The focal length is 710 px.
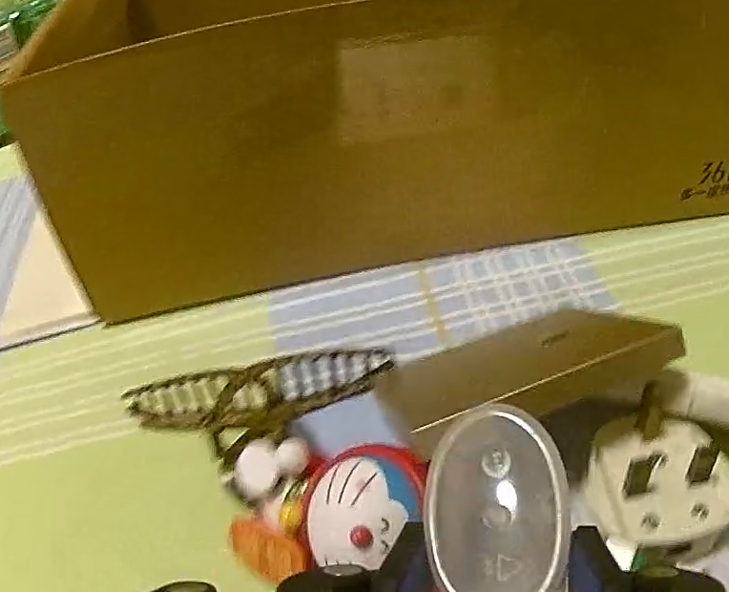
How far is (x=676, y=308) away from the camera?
11.19 inches

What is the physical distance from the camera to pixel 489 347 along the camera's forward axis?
230 millimetres

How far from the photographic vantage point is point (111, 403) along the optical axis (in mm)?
289

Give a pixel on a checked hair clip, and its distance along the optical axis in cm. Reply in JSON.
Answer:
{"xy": [257, 391], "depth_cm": 26.8}

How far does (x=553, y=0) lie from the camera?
0.24 meters

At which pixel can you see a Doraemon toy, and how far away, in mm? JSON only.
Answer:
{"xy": [362, 505], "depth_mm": 191}

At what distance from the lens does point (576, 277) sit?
0.31 meters

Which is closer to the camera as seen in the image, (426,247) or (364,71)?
(364,71)

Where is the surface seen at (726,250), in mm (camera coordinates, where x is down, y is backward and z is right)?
(-25, -307, 170)

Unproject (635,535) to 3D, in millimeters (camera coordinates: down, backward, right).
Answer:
(70, -190, 79)

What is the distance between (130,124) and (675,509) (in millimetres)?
233

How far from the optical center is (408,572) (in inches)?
4.49

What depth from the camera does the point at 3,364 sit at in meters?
0.32

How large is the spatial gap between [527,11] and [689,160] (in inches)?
4.48

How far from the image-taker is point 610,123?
11.11 inches

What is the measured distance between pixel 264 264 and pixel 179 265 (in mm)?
38

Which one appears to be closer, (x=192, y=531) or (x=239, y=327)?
(x=192, y=531)

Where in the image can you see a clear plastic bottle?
[495,515]

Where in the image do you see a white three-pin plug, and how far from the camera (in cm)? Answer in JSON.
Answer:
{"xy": [662, 491], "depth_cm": 19.9}

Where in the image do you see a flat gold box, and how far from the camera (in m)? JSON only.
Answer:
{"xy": [543, 367], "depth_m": 0.206}

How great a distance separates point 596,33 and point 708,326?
0.425 feet

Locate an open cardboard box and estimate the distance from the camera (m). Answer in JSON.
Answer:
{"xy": [409, 142], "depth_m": 0.279}

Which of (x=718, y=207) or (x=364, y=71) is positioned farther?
(x=718, y=207)
